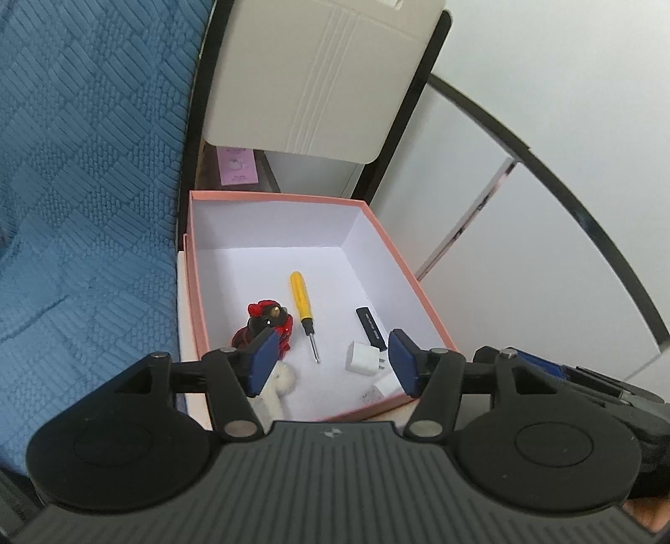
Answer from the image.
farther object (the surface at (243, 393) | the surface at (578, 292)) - The surface at (578, 292).
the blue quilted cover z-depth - 14in.
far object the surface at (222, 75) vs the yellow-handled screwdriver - The yellow-handled screwdriver.
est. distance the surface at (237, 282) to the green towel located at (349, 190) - No green towel in view.
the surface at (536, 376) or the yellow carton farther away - No yellow carton in this image.
